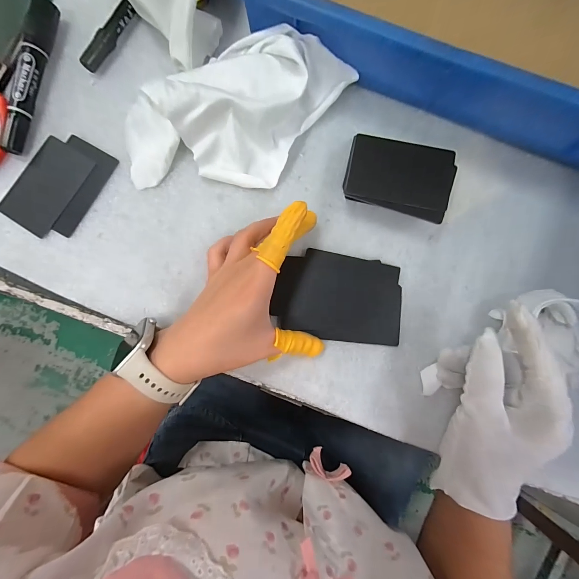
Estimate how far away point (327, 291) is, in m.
0.26
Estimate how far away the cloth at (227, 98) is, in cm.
25.2
